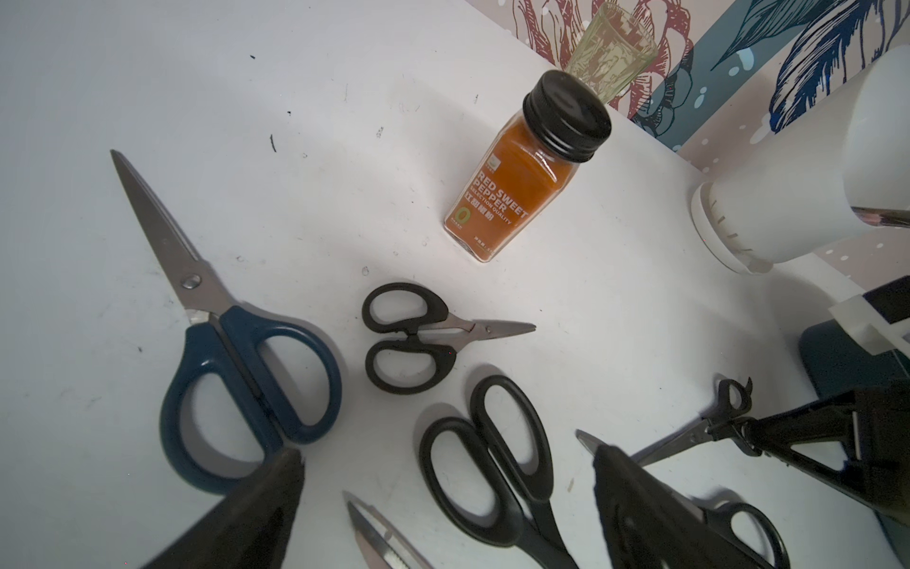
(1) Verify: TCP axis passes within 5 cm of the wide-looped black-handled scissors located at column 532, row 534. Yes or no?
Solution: no
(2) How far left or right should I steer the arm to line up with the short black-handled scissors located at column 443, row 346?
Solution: 0.4 cm to the left
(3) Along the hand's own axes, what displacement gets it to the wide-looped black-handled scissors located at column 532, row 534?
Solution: 4.2 cm to the right, 9.4 cm down, 2.7 cm forward
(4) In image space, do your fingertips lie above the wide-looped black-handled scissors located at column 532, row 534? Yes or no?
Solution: yes
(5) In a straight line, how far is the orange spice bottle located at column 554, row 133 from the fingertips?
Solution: 13.4 cm
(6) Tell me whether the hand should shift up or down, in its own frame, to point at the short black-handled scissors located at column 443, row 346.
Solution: down
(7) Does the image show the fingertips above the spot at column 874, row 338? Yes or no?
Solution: no
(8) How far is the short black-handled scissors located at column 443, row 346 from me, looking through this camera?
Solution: 18.6 cm
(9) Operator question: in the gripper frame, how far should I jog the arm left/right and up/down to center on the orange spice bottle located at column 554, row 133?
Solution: 4.9 cm to the right, 7.7 cm up
